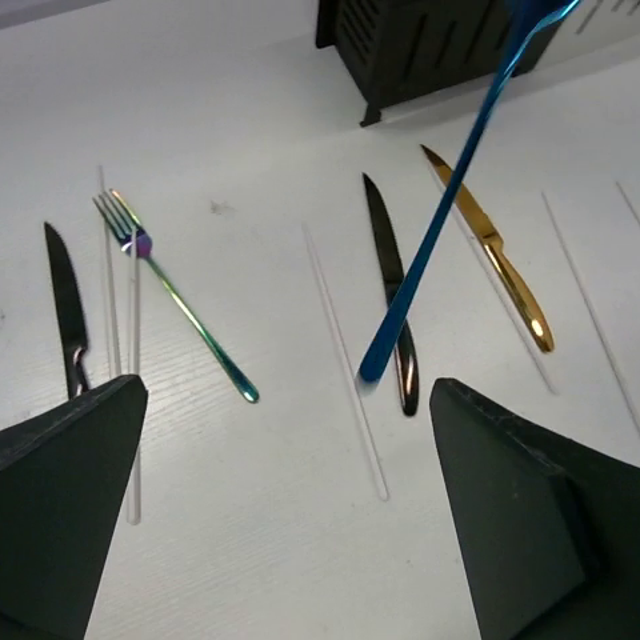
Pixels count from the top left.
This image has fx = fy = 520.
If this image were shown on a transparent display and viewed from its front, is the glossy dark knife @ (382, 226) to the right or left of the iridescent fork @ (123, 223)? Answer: Right
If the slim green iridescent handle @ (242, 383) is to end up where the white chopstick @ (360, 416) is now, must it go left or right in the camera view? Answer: Right
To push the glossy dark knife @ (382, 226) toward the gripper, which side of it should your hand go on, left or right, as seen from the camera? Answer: Right
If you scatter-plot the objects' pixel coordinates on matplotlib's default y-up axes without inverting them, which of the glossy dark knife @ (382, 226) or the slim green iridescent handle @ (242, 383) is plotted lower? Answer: The glossy dark knife
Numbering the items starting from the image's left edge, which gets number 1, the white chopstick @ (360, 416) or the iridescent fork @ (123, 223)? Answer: The iridescent fork
